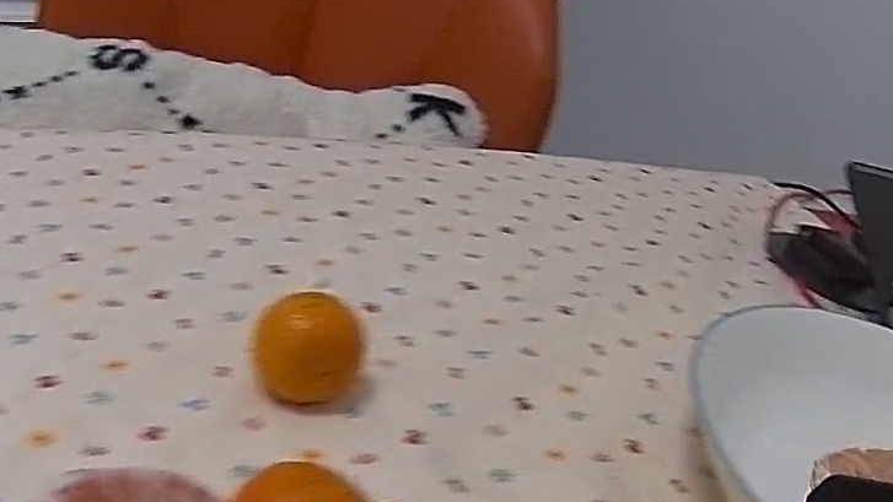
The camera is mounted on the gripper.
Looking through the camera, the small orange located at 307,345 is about 30 centimetres away.
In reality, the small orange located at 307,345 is 4 centimetres wide.
